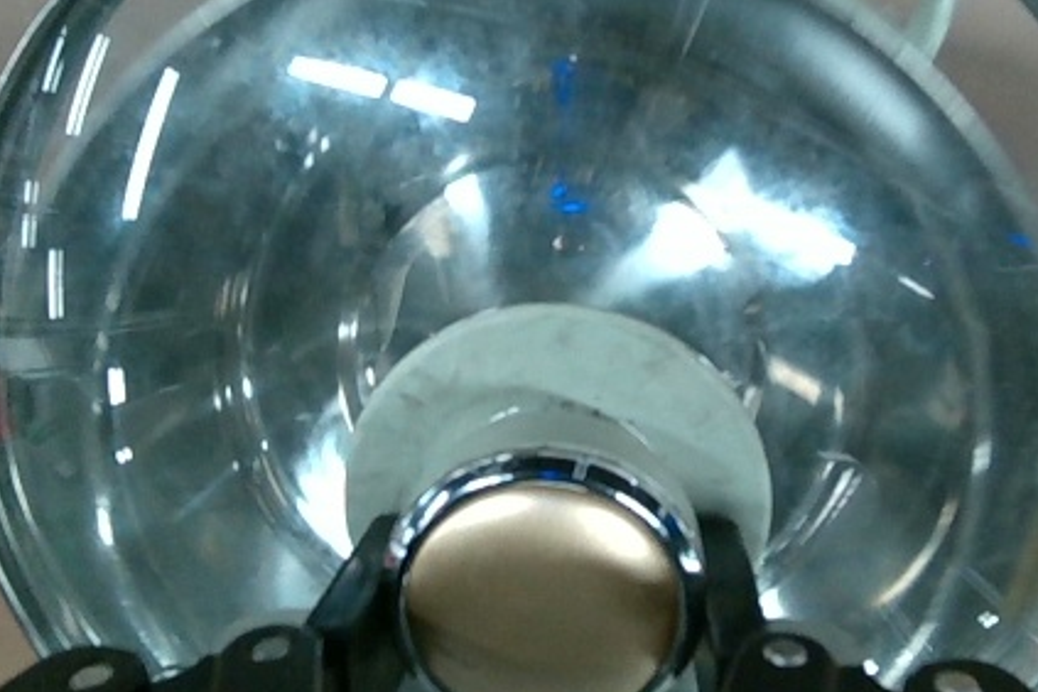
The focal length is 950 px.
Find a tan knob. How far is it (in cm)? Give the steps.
Location: (543, 595)
Endpoints: (403, 593), (681, 616)
Size in the image = sqrt((681 - 403)^2 + (616 - 593)^2) = 279 px
Real size ≈ 3.9 cm
Depth = focal length * real size / size in the image = 950 * 3.9 / 279 = 13.3 cm
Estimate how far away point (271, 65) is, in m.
0.205
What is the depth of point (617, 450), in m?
0.141
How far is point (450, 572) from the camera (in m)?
0.133
